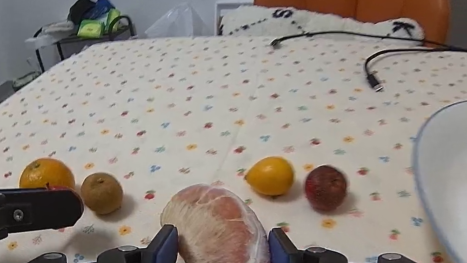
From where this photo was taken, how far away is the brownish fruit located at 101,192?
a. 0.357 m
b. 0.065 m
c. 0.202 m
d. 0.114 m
c
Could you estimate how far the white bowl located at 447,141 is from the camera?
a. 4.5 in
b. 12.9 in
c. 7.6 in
c
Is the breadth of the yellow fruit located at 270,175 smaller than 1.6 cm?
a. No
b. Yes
a
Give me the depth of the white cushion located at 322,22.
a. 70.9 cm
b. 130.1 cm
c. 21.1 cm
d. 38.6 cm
a
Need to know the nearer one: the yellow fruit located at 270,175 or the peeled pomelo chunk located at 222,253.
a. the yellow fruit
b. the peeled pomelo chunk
b
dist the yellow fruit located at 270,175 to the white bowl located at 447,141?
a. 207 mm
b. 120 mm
b
